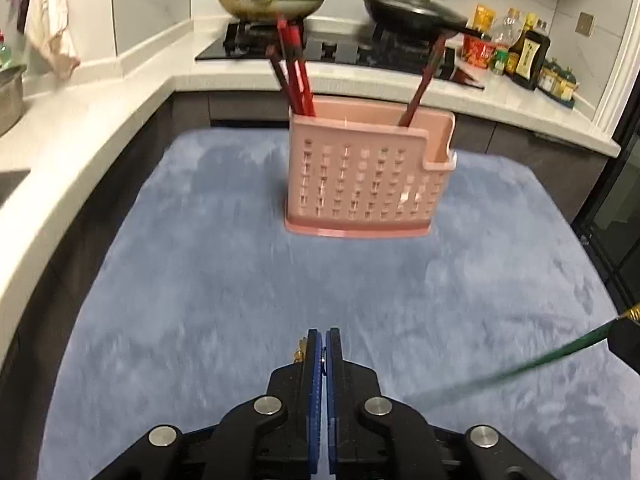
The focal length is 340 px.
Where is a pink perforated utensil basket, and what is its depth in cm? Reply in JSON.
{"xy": [364, 176], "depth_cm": 35.0}
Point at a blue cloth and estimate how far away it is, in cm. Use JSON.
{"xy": [204, 296], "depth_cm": 33.2}
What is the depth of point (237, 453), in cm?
6.3
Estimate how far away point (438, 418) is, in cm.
26.7
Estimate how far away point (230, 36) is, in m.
0.783
